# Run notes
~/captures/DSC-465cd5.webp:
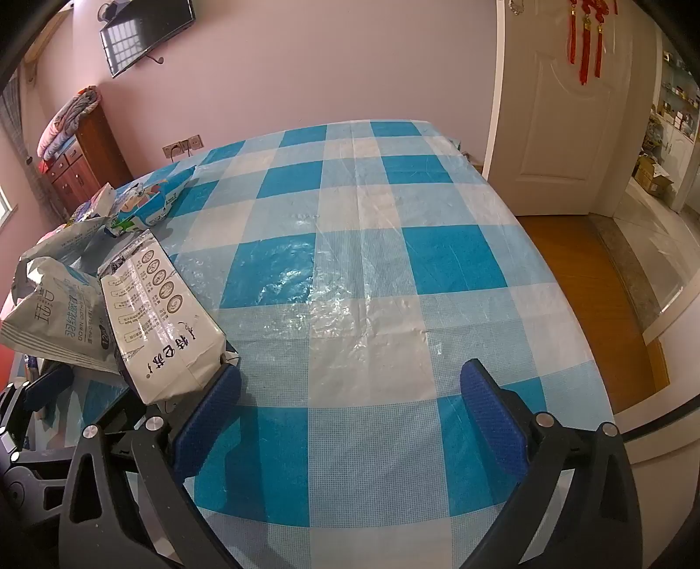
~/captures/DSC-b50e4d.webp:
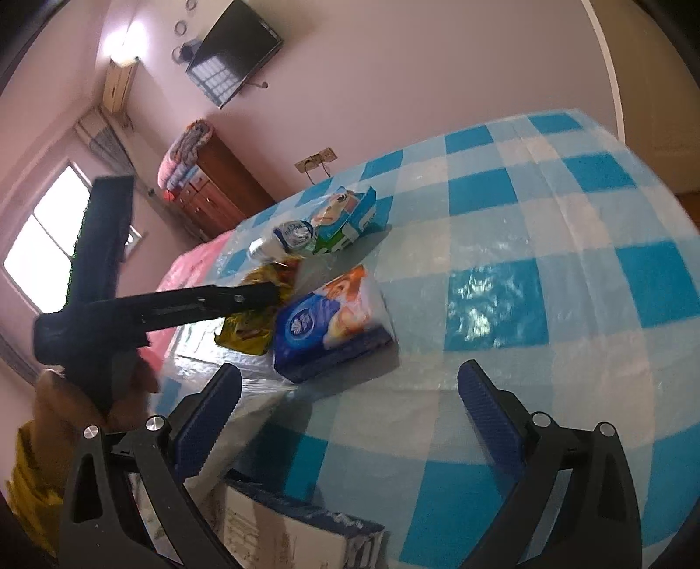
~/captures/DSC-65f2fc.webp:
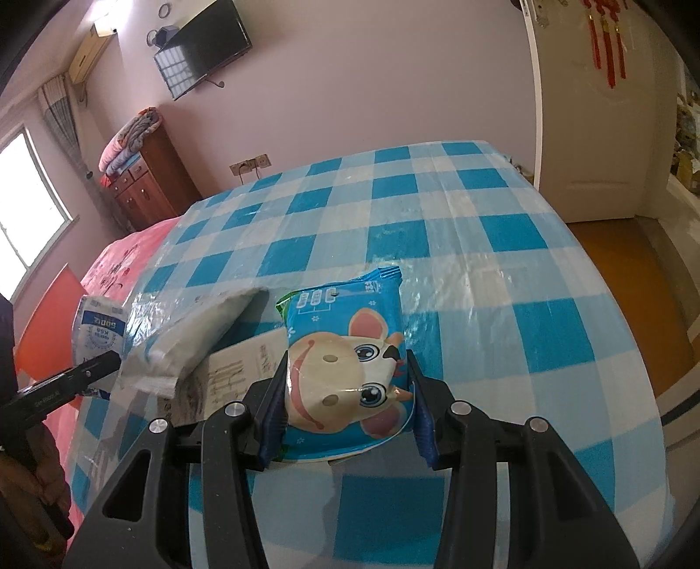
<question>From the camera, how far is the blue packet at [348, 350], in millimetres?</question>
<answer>99</answer>
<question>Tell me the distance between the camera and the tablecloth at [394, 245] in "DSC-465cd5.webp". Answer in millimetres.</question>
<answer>165</answer>
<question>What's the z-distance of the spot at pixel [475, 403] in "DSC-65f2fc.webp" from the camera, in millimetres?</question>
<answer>137</answer>
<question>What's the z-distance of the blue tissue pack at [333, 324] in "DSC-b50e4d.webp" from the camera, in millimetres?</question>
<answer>151</answer>
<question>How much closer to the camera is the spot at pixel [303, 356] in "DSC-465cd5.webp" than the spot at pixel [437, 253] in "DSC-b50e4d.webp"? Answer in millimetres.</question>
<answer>55</answer>
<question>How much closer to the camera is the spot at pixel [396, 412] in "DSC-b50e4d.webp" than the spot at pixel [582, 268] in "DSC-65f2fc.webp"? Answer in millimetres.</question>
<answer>43</answer>
